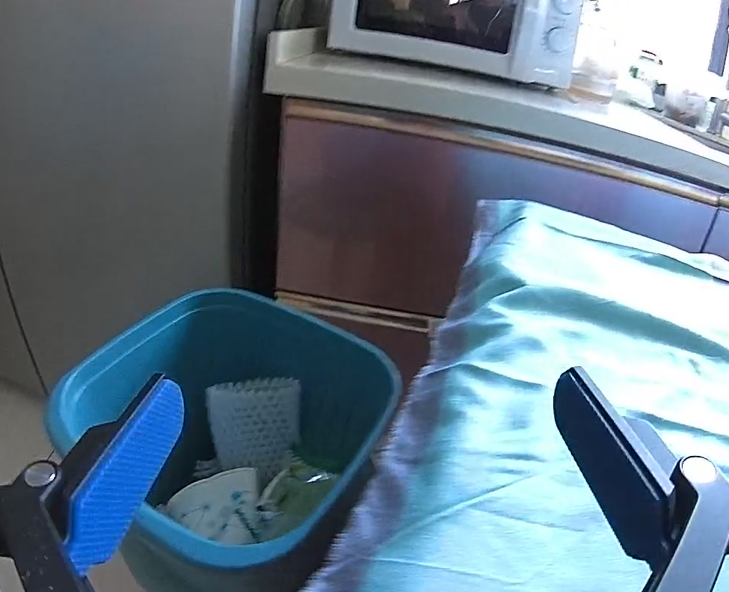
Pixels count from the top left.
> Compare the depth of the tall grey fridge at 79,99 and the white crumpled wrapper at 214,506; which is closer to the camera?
The white crumpled wrapper.
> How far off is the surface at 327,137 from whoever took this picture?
0.605 m.
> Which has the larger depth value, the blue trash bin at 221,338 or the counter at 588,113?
The counter.
